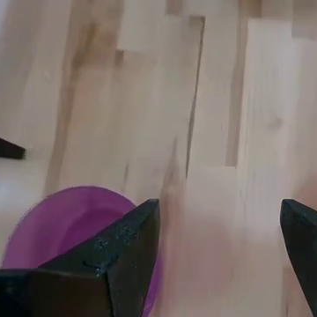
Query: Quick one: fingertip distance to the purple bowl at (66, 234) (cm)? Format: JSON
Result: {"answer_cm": 19.2}
